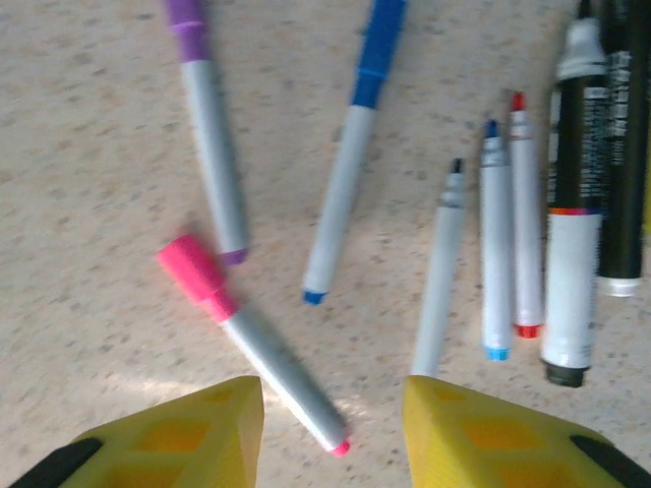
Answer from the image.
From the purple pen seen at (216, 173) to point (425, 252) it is 8.4cm.
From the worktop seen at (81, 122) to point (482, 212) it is 15.3cm.
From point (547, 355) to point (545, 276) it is 2.9cm.
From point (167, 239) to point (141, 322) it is 3.7cm.
